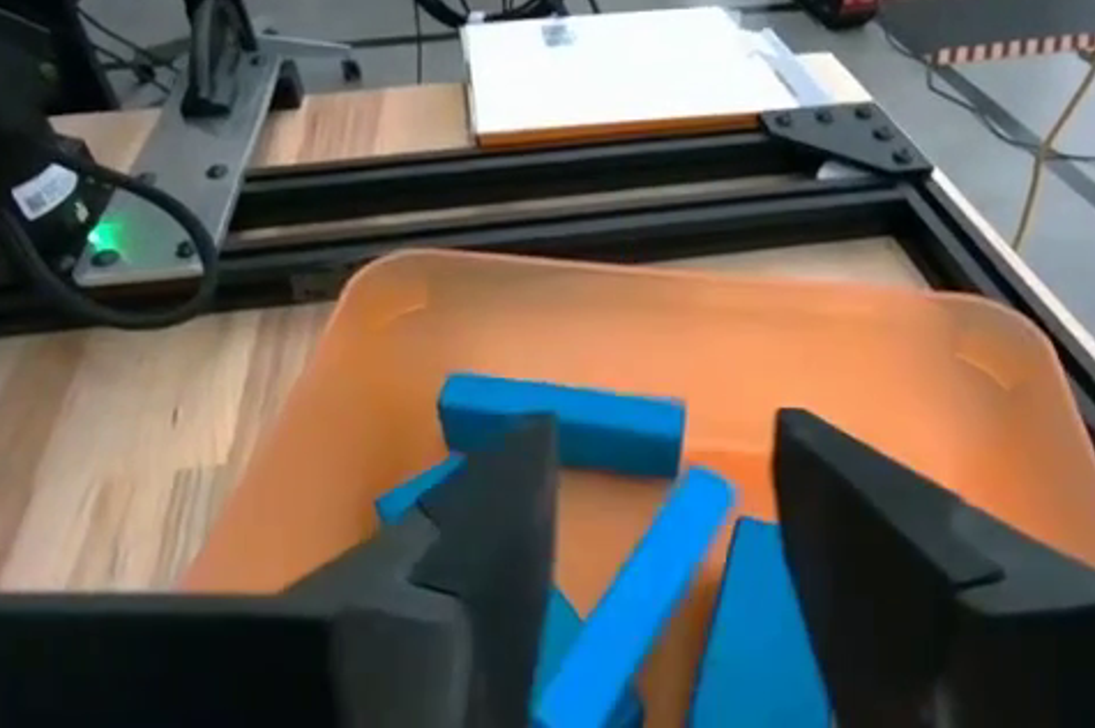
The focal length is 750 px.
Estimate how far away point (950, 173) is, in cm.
192.7
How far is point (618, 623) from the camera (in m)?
0.158
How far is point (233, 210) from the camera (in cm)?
31.8
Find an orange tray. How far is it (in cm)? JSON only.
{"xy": [925, 369], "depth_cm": 22.3}
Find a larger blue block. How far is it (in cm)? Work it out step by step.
Position in the image: (621, 429)
Edge pixels: (438, 408), (680, 441)
Size in the image = sqrt((680 - 438)^2 + (441 - 408)^2) = 244 px
True size: about 7.3 cm
Distance from the camera = focal length * true size / size in the image = 750 * 7.3 / 244 = 22.4 cm
